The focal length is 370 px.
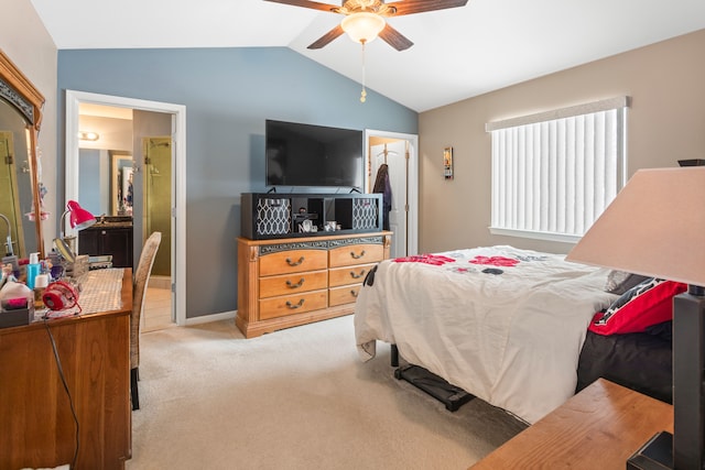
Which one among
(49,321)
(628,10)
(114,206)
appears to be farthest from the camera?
(114,206)

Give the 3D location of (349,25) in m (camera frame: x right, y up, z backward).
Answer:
(-0.02, 1.29, -2.31)

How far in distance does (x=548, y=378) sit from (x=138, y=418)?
84.5 inches

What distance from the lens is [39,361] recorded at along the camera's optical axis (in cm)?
148

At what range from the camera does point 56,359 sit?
1504mm

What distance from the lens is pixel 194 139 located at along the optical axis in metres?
3.64

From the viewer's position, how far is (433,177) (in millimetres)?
4957

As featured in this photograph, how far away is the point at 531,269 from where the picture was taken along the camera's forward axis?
2.43 m

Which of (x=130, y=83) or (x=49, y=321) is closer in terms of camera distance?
(x=49, y=321)

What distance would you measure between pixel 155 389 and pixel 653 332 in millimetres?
2715

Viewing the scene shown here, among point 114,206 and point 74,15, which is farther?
point 114,206

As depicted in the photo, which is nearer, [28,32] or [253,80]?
[28,32]

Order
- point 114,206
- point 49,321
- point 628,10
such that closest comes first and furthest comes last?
point 49,321 → point 628,10 → point 114,206

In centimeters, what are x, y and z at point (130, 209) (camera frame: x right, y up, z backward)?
(-344, 39, -578)

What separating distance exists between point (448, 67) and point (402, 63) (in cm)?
49

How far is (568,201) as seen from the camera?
11.6ft

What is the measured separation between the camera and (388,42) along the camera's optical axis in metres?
2.72

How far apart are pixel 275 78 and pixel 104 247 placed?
3351mm

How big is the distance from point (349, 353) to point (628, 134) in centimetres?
293

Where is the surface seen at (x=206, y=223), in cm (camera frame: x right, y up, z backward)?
(-146, 11, -374)

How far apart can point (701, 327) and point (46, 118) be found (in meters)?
3.65

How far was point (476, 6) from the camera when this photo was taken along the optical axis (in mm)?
2943

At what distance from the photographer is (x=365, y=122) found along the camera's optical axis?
4.71 m
